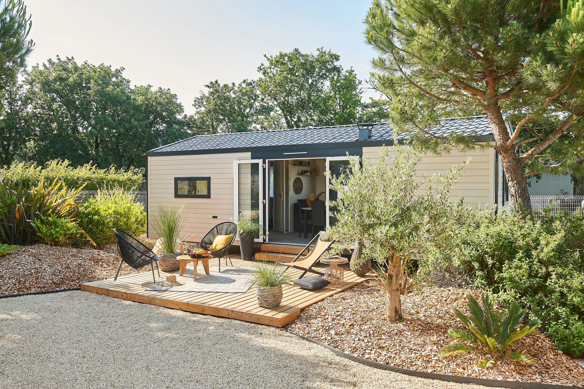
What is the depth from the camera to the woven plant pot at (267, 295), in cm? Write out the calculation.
Edge pixels: (256, 296), (282, 296)
Actual span across the line of sight ≈ 29.2 cm
Span in pixels = 282 − 256 = 26 px
Focal length ≈ 370 px
Depth = focal length × actual span / span in pixels = 370 × 29.2 / 26 = 415.5 cm
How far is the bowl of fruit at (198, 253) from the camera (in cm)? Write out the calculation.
Edge pixels: (187, 254), (210, 251)
Actual span across the line of sight ≈ 35.3 cm
Span in pixels = √((210 − 187)² + (254 − 251)²) = 23 px
Depth = focal length × actual span / span in pixels = 370 × 35.3 / 23 = 567.9 cm
